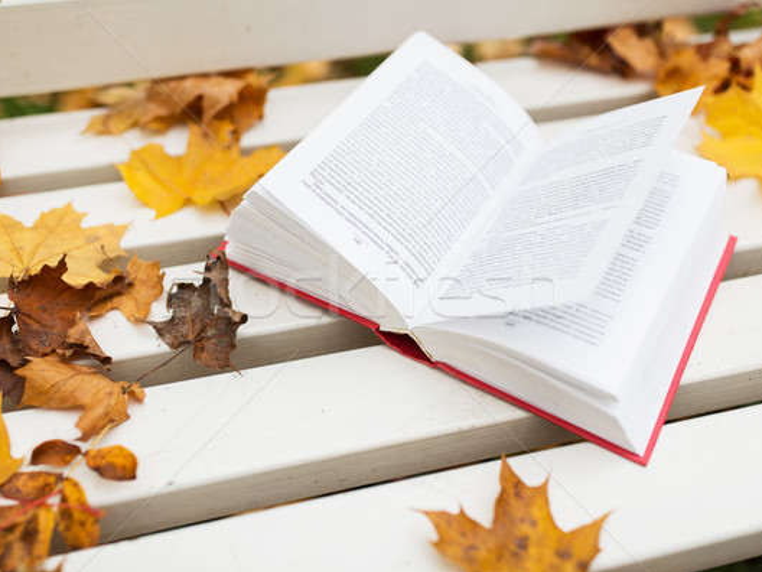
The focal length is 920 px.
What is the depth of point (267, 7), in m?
0.686
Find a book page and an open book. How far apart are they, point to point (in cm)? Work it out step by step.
Book page: pixel (619, 291), depth: about 48.8 cm
Open book: pixel (502, 240), depth: about 52.1 cm
Difference in the image plane: about 6.4 cm
Depth difference = 52.1 - 48.8 = 3.3 cm
Total distance = sqrt(difference in the image plane^2 + depth difference^2) = sqrt(6.4^2 + 3.3^2) = 7.2 cm
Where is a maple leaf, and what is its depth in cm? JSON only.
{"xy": [184, 103], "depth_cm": 68.5}
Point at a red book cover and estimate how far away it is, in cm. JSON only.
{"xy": [468, 379], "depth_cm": 51.4}
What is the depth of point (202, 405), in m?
0.507
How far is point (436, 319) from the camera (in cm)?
49.8
